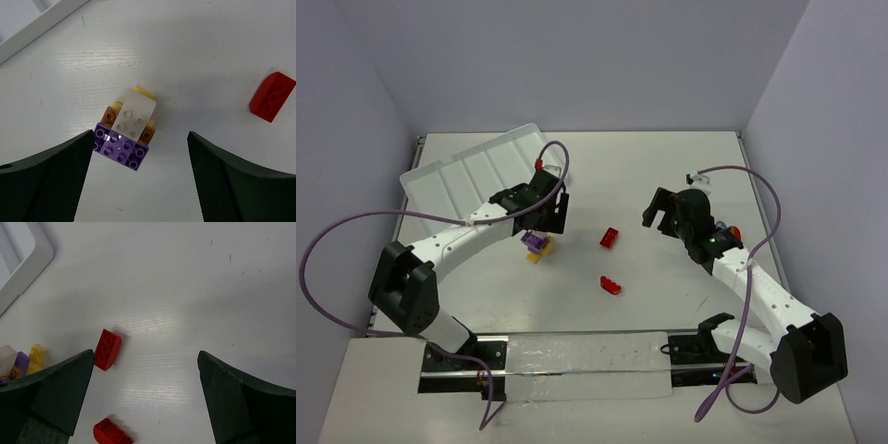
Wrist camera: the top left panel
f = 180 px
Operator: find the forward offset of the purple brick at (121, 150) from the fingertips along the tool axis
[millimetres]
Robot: 13 mm
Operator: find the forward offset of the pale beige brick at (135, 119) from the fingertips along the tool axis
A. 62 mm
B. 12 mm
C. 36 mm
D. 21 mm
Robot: C.
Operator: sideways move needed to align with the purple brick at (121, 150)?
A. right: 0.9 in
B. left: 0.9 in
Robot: B.
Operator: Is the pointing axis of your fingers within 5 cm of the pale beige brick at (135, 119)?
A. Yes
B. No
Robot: A.
